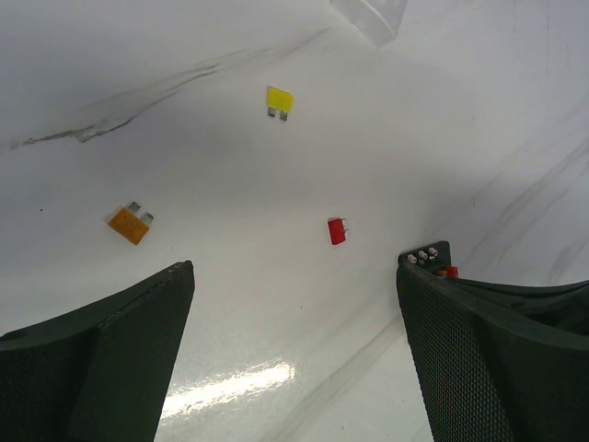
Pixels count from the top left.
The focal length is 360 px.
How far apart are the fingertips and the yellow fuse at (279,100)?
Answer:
About 14.7 centimeters.
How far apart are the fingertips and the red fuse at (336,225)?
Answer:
About 13.6 centimeters.
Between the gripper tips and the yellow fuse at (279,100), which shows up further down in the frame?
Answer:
The gripper tips.
